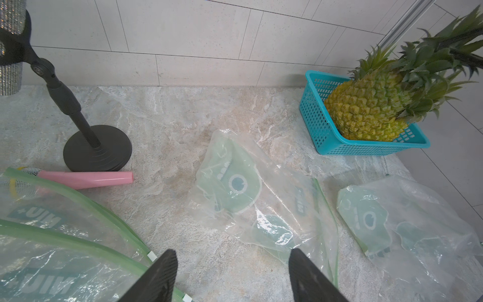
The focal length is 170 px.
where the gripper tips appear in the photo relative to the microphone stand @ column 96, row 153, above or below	below
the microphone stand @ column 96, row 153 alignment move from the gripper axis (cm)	left by 26.4 / down by 5.1
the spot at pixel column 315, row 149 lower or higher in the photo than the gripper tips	higher
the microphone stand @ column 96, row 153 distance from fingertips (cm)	35.4
